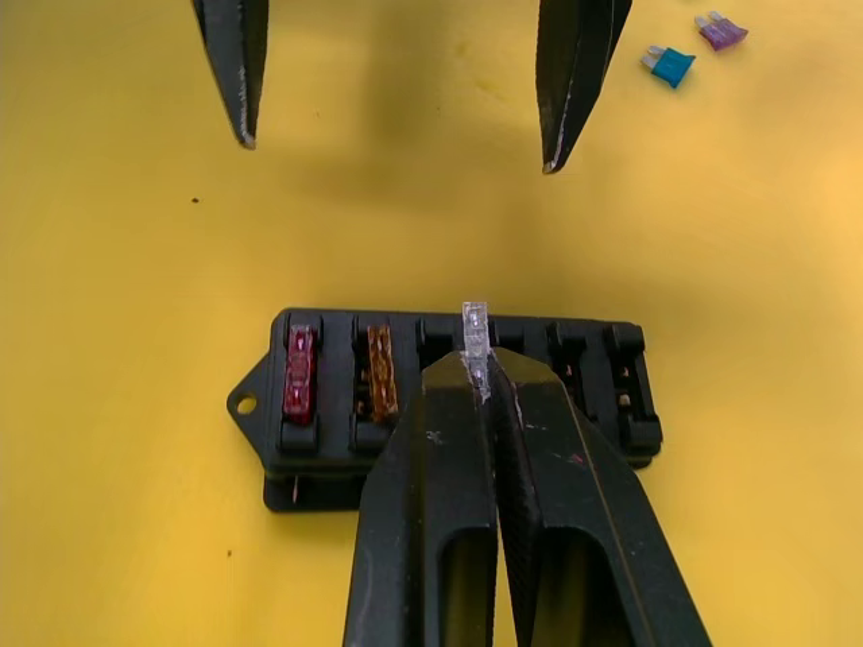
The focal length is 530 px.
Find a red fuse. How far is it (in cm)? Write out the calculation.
Location: (298, 403)
Opposite edges: (297, 423), (301, 325)
Apparent size = sqrt((301 - 297)^2 + (423 - 325)^2) = 98 px
Actual size: about 2.2 cm
Depth = focal length * actual size / apparent size = 530 * 2.2 / 98 = 11.9 cm
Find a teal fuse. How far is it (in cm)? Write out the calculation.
Location: (666, 64)
Opposite edges: (649, 50), (685, 73)
Apparent size = sqrt((685 - 649)^2 + (73 - 50)^2) = 43 px
Actual size: about 1.7 cm
Depth = focal length * actual size / apparent size = 530 * 1.7 / 43 = 21.0 cm
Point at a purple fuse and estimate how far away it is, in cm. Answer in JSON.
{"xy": [720, 33], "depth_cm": 22.1}
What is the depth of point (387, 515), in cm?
6.3
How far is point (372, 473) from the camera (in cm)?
6.8
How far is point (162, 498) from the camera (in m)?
0.113
